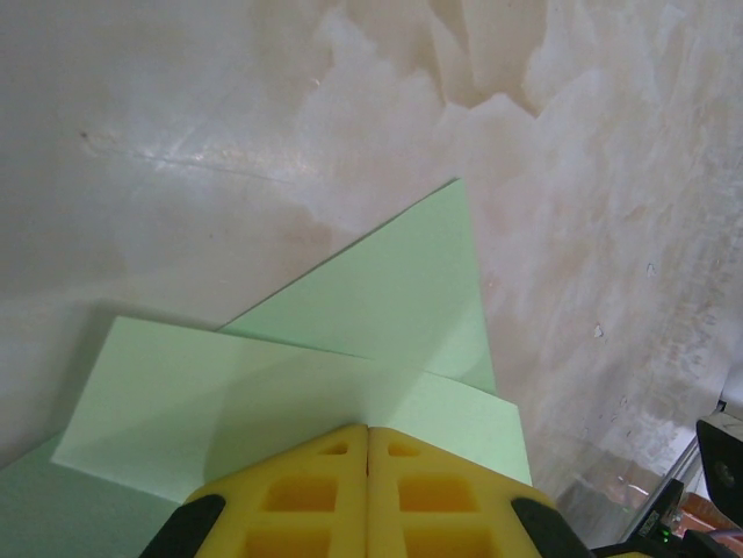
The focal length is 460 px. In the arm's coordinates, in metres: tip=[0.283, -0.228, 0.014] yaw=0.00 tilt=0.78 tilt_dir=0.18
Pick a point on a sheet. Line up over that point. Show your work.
Sheet: pixel (348, 350)
Where the gripper would land: (362, 445)
Error right in the image: about -0.004 m
Error up in the image: about 0.023 m
Image right, in the arm's axes = (cos(yaw), sin(yaw)) = (cos(0.00), sin(0.00)) = (1.000, 0.000)
Image up, in the arm's axes = (-sin(yaw), cos(yaw)) = (0.000, 1.000)
Move = error right * image right + error up * image up = -0.004 * (1.000, 0.000) + 0.023 * (0.000, 1.000) = (-0.004, 0.023) m
New position = tip + move = (0.283, -0.228) + (-0.004, 0.023) = (0.279, -0.205) m
Distance to move = sqrt((-0.004)^2 + 0.023^2) = 0.023 m
Lined up before the move (within 0.02 m)? 0.023 >= 0.02, so no
